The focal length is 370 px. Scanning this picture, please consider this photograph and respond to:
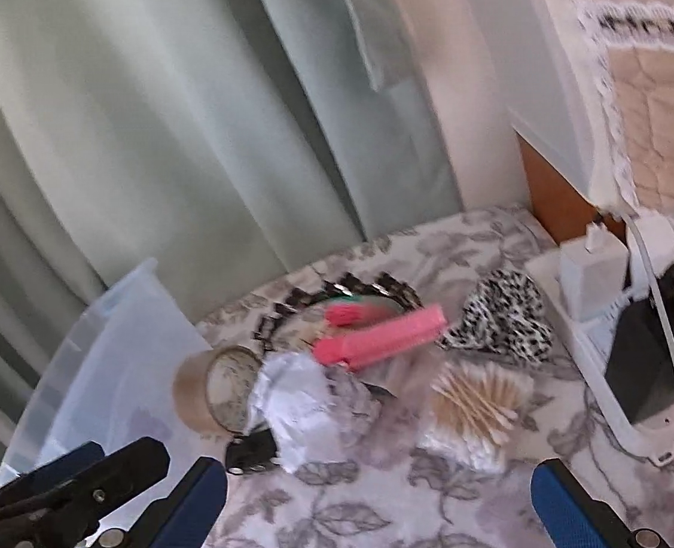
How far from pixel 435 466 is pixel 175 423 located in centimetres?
27.3

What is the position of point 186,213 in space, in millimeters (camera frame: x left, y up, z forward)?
(190, 83, 443)

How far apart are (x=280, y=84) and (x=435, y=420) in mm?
347

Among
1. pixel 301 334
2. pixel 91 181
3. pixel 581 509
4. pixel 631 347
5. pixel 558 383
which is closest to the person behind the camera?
pixel 581 509

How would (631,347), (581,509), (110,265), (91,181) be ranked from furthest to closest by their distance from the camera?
1. (110,265)
2. (91,181)
3. (631,347)
4. (581,509)

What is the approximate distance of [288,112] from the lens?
36.6cm

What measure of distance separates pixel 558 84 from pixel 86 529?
334 mm

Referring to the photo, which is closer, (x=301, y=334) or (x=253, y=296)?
(x=301, y=334)

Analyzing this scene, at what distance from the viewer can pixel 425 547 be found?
0.574 ft

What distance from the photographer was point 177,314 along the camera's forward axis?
1.334ft

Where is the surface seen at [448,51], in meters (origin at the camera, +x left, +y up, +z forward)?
(-0.113, 0.255, 0.346)

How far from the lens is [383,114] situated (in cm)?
37.9

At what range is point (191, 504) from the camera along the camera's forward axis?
75 millimetres

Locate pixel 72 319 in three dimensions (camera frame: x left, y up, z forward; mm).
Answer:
(447, -47, 504)

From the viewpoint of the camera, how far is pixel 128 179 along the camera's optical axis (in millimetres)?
397

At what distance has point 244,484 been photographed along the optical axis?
282mm

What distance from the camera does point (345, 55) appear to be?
13.08 inches

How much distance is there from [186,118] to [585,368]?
1.472 feet

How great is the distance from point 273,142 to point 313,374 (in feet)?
0.86

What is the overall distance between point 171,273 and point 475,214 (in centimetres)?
41.1

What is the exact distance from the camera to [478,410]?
0.21m

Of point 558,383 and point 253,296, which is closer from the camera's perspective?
point 558,383

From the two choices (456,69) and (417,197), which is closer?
(456,69)
